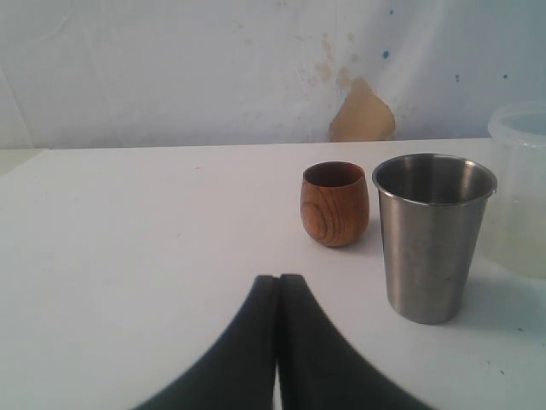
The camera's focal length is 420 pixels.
- Is the spot at pixel column 181, row 198 nearer to the camera than the spot at pixel column 94, row 289, or the other way round?
Options: the spot at pixel column 181, row 198 | the spot at pixel column 94, row 289
- the spot at pixel column 94, row 289
- How much distance separates the camera from the steel cup at column 432, row 236?
Options: 7.4 in | 4.8 in | 3.1 in | 11.4 in
- 11.4 in
- What is the distance between the camera and the spot at pixel column 221, row 371?
Options: 1.6 in | 0.9 in | 2.8 in
- 2.8 in
- What's the depth of the small brown wooden cup at column 334, row 203 in this frame?
Options: 30.1 in | 15.8 in | 57.3 in | 109.1 in
- 15.8 in
